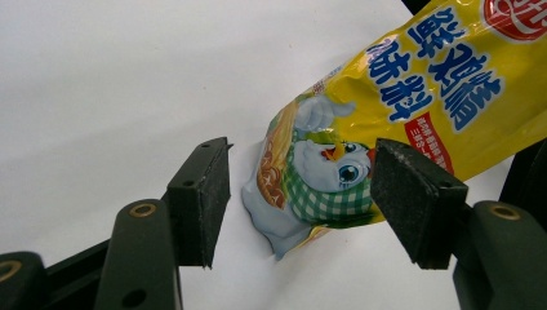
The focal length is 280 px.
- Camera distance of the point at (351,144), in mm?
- Roughly 150 mm from the viewpoint.
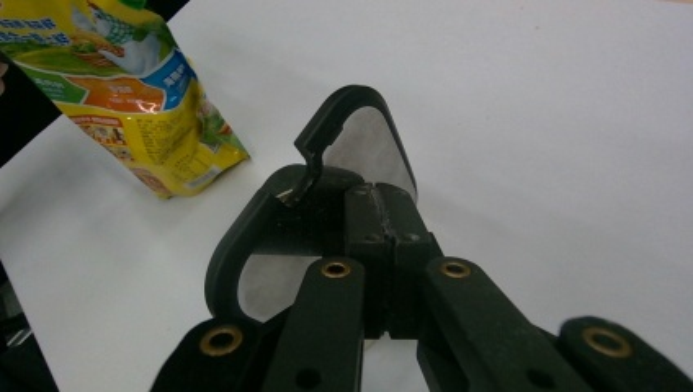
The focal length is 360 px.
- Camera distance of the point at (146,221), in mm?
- Roughly 326 mm from the viewpoint.
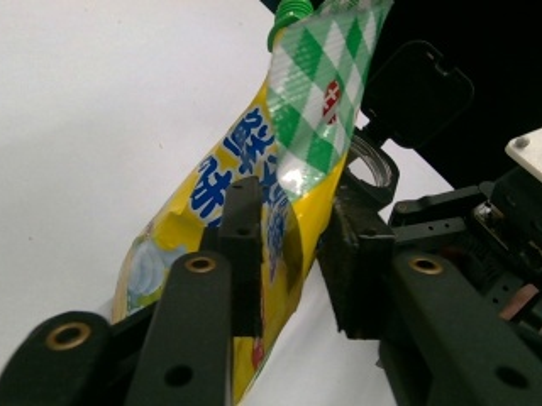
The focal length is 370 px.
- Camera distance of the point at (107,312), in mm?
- Roughly 207 mm from the viewpoint.
